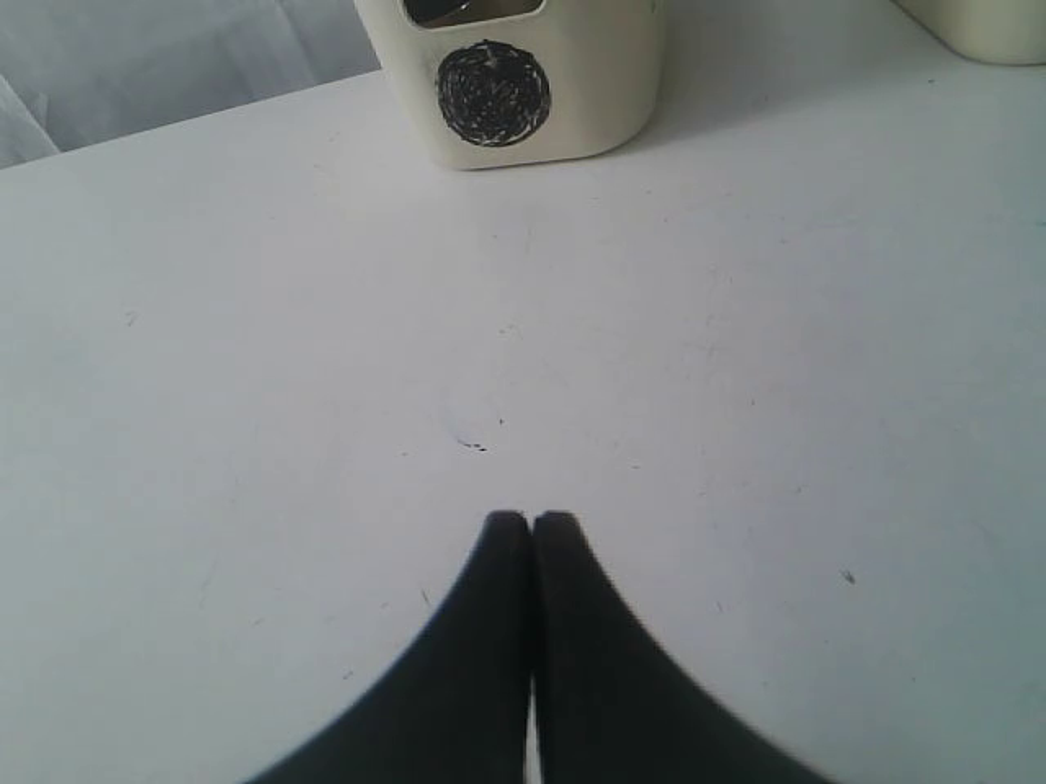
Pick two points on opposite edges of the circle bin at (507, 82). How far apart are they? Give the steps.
Physical size: about 15.5 cm
Edge pixels: (393, 84), (657, 84)
Size in the image = 657 - 393 = 264 px
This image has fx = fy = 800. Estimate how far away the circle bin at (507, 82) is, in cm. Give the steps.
Depth = focal length * physical size / size in the image = 800 * 15.5 / 264 = 47.0 cm
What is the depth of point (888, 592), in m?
0.241
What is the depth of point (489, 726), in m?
0.066
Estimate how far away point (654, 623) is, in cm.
25.0
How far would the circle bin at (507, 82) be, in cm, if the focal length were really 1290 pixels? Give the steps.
Depth = focal length * physical size / size in the image = 1290 * 15.5 / 264 = 75.7 cm
